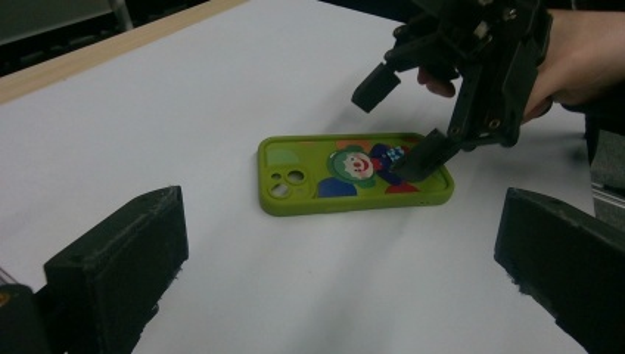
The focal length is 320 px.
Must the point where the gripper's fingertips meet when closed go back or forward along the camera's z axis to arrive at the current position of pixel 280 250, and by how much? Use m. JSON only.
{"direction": "forward", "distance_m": 0.099}

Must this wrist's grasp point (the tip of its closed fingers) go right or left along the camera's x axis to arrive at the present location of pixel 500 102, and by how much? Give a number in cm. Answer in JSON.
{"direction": "right", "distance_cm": 9.4}

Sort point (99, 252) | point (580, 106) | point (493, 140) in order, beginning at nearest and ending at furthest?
1. point (99, 252)
2. point (493, 140)
3. point (580, 106)

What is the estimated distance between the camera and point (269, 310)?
0.185 m

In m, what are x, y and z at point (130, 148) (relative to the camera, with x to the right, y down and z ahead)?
(-0.154, -0.025, 0.269)

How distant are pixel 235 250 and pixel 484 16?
0.214 m

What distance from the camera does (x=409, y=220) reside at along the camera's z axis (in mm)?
238

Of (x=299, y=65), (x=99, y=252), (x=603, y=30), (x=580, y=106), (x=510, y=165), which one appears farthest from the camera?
(x=299, y=65)

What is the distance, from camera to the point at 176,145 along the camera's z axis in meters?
0.275

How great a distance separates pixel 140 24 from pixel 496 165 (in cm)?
234.6

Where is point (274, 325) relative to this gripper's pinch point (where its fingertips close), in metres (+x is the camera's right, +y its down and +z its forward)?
(-0.031, 0.076, 0.066)

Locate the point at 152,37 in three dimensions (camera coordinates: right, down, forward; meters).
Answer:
(-0.231, -0.201, 0.457)

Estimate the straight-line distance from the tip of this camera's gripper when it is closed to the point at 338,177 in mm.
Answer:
134

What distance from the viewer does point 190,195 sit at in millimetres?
238

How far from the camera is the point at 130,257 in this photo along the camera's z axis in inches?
2.51

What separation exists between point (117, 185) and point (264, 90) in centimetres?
17.2

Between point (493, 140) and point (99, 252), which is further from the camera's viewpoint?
point (493, 140)

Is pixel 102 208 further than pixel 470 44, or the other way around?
pixel 102 208

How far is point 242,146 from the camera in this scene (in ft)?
0.919

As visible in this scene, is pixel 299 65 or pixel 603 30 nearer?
pixel 603 30

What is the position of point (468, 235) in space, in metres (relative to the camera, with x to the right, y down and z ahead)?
(0.113, 0.042, 0.233)

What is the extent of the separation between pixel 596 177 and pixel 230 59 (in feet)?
4.623

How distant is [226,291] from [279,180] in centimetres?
8.5

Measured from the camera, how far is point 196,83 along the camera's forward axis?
34.5cm

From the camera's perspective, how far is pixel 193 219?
22.4 cm

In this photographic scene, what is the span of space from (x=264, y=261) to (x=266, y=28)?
14.22 inches

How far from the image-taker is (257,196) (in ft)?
0.795
